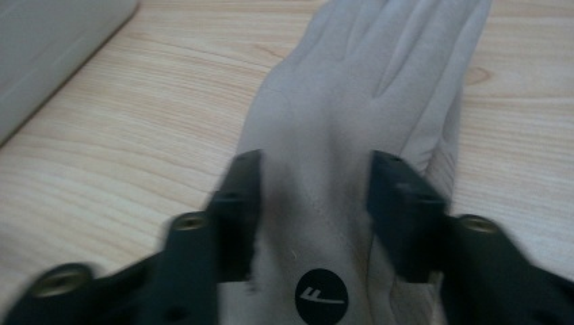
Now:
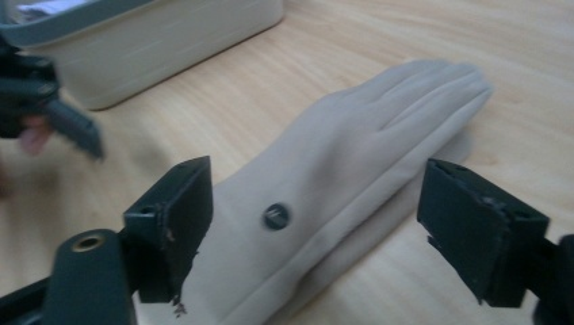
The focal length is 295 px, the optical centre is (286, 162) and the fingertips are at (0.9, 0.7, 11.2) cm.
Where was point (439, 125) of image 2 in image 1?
[447, 61]
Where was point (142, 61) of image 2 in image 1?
out of view
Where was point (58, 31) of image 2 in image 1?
out of view
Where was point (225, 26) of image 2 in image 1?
[61, 35]
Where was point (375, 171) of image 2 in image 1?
[393, 150]
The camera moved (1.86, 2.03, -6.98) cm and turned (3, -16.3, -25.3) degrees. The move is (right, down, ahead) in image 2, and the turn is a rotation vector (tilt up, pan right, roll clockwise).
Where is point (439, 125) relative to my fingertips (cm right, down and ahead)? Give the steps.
Same point in image 1: (447, 61)
Lens distortion: small
With the camera's turn undone = (447, 61) rotated by (-3, 16.3, 25.3) degrees = (610, 172)
Shift in x = 610 - 439 = 171 px
Pixels from centre = 610 - 286 = 324 px
Depth = (focal length * move right - pixels from centre * move ahead) / shift = (295 * 1.86 - 324 * (-6.98)) / 171 = (548.7 - (-2261.52)) / 171 = 2810.22 / 171 = 16.4 cm
Right of the camera = (x - centre x) * depth / focal length = (439 - 286) * 16.4 / 295 = 8.5 cm
Down from the camera = (y - centre y) * depth / focal length = (125 - 162) * 16.4 / 295 = -2.1 cm
From the fingertips = (right, down, depth) - fingertips = (8.5, -2.1, 16.4) - (0.9, 0.7, 11.2) = (7.6, -2.8, 5.2) cm
Would closing now pinch that exact spot? no
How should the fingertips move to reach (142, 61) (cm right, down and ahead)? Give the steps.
Same point in image 1: out of view, so can't triangulate
Estimated depth: about 27.6 cm
Right of the camera = (x - centre x) * depth / focal length = (142 - 286) * 27.6 / 295 = -13.5 cm
Down from the camera = (y - centre y) * depth / focal length = (61 - 162) * 27.6 / 295 = -9.4 cm
From the fingertips = (right, down, depth) - fingertips = (-13.5, -9.4, 27.6) - (0.9, 0.7, 11.2) = (-14.4, -10.1, 16.4) cm
Would closing now pinch that exact spot? no
